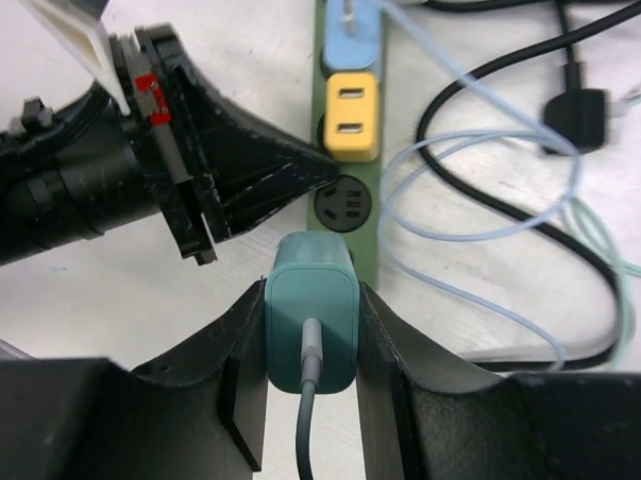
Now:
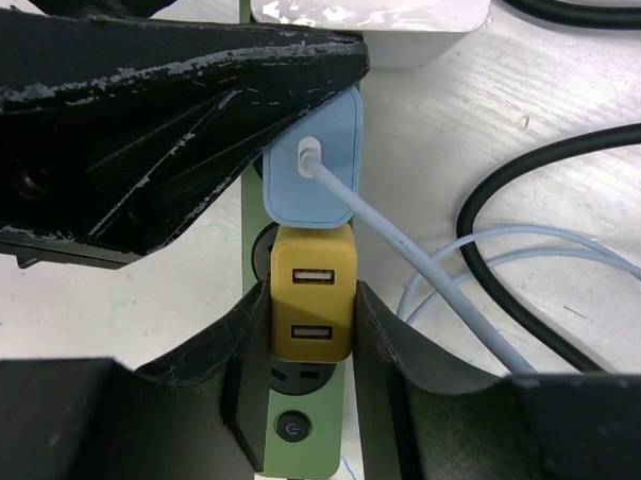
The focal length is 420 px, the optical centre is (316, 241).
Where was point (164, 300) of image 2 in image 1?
hidden
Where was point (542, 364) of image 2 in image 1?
[494, 226]
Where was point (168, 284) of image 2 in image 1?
hidden
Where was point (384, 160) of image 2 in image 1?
hidden
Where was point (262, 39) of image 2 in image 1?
moved
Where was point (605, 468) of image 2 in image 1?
on the gripper
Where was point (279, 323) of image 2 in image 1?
on the gripper
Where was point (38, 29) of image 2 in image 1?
moved
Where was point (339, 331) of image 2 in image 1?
on the gripper
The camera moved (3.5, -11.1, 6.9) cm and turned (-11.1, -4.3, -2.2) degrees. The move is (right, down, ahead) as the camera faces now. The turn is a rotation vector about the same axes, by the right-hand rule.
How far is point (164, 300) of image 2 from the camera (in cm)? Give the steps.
In image 1: hidden, so can't triangulate
Estimated depth ≈ 23.8 cm
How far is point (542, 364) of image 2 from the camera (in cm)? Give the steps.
In image 1: (494, 226)
Lens distortion: small
With the camera's turn undone = (494, 226) rotated by (11.1, 4.3, 2.2) degrees = (540, 149)
Parallax in y = 149 - 364 = -215 px
Pixels from centre = 149 - 241 = -92 px
Depth = (focal length * move down - pixels from centre * move ahead) / parallax = (420 * (-11.1) - (-92) * 6.9) / (-215) = (-4662 - (-634.8)) / (-215) = -4027.2 / (-215) = 18.7 cm
